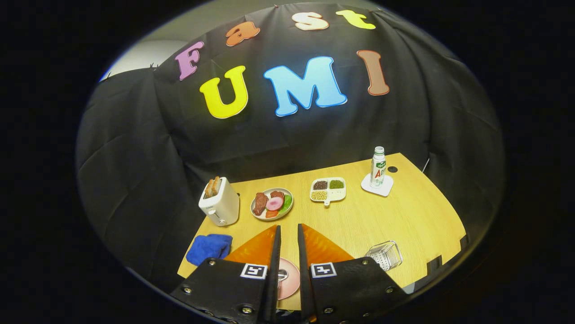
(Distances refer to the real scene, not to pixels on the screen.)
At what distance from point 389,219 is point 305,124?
1.984 feet

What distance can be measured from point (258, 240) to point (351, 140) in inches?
28.99

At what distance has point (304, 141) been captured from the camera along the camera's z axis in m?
0.731

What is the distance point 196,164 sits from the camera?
2.666 ft

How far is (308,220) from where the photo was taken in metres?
0.513

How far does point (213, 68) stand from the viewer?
48.9 cm

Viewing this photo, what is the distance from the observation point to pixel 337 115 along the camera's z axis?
64.9 cm

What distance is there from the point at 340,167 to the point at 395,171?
12.40 inches

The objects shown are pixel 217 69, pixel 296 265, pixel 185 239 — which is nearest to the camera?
pixel 296 265

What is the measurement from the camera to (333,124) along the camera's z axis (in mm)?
677

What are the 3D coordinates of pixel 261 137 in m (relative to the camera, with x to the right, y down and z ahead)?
(-0.156, -0.160, 0.720)

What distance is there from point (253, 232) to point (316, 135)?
1.936 feet

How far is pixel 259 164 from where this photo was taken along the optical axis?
808 millimetres

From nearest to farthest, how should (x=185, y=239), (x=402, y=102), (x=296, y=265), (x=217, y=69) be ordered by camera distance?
(x=296, y=265), (x=217, y=69), (x=402, y=102), (x=185, y=239)

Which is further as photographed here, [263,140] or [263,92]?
[263,140]

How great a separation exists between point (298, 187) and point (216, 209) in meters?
0.401

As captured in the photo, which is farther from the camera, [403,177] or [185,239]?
[185,239]

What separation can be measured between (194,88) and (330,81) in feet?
2.356

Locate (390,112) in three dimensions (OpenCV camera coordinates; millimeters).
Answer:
(546, -330, 611)

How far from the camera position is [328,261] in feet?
0.254

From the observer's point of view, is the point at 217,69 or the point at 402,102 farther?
the point at 402,102

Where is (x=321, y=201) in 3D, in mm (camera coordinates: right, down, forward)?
(128, 179, 586)

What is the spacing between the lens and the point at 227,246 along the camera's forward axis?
1.367ft
